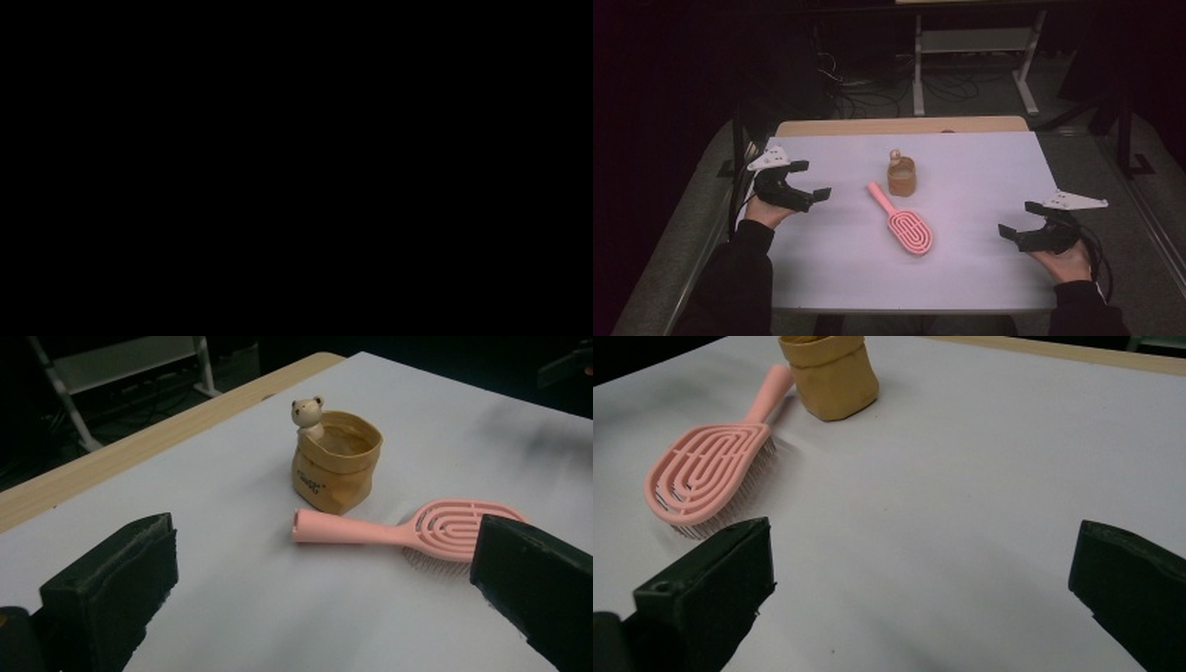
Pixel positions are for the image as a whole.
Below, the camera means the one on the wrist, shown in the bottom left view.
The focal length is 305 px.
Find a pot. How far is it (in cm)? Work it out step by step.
Position in the image: (338, 463)
Opposite edges: (295, 452), (372, 472)
Apparent size = √((372 - 295)² + (472 - 452)²) = 80 px
Actual size ≈ 7.3 cm
Distance from the camera = focal length · actual size / apparent size = 305 · 7.3 / 80 = 27.8 cm
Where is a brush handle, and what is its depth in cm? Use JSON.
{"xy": [341, 528], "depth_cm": 26.4}
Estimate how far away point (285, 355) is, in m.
1.492
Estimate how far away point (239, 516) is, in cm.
30.8
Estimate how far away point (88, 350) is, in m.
1.376
